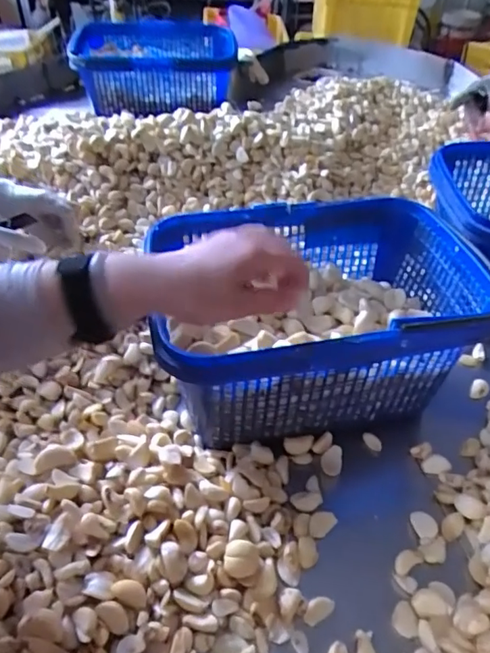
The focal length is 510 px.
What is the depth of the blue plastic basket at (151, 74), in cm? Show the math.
Endpoints: (68, 61), (237, 61)
Actual span ≈ 36.5 cm
Span in pixels = 237 - 68 = 169 px
Distance from the camera = focal length × actual span / span in pixels = 510 × 36.5 / 169 = 110.1 cm
